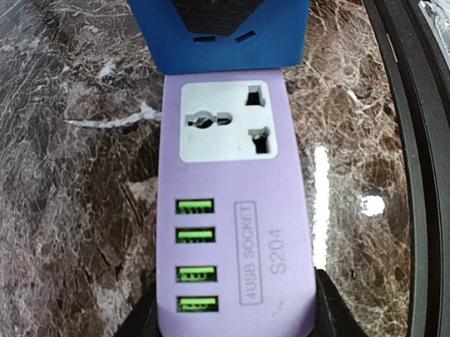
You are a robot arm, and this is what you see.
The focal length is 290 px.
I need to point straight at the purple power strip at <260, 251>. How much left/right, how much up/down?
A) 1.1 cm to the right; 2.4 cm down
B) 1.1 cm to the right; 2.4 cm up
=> B)
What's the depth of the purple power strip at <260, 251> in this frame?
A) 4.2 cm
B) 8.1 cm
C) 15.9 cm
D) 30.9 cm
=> B)
